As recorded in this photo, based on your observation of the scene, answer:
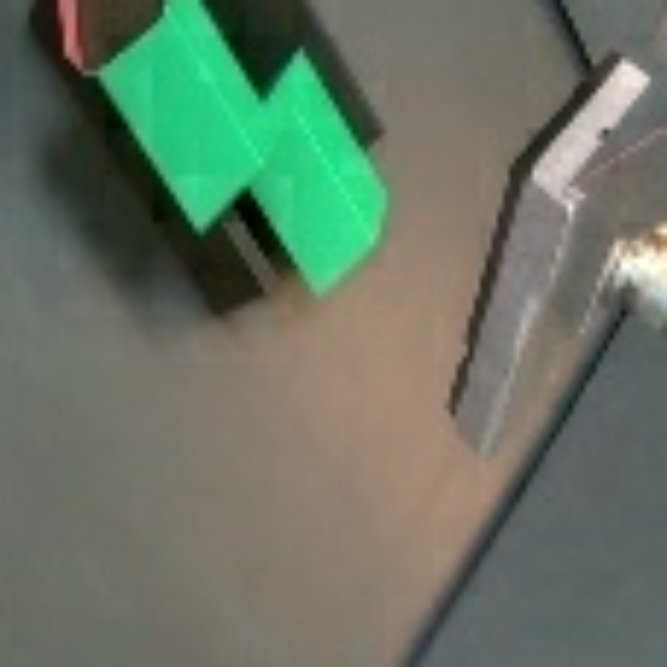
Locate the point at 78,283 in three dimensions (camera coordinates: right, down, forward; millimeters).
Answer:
(-101, -15, 356)

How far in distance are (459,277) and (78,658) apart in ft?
0.731

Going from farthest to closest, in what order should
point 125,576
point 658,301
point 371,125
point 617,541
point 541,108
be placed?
point 541,108 → point 617,541 → point 371,125 → point 125,576 → point 658,301

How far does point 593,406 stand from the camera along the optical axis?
1.541 feet

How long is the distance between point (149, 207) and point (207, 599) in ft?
0.403

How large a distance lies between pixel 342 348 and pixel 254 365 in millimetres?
44

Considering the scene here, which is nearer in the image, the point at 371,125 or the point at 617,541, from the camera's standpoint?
the point at 371,125

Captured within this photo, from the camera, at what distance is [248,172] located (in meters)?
0.298

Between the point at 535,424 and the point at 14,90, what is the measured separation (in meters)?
0.273

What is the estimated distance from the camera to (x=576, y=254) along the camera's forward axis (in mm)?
113

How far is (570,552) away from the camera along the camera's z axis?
0.433 m

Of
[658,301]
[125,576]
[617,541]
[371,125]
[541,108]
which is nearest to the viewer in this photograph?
[658,301]

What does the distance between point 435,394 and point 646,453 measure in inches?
4.14

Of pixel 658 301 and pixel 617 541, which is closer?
pixel 658 301

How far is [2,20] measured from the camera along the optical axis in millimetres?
351

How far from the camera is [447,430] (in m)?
0.439

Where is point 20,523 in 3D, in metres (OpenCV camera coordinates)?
(-0.118, 0.054, 0.335)

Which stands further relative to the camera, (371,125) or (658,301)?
(371,125)

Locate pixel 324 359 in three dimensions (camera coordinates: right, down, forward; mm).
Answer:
(-5, 9, 409)

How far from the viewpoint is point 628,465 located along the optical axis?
1.488ft

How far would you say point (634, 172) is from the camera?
10.9cm

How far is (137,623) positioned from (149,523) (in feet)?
0.098

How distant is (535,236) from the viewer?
0.113 meters
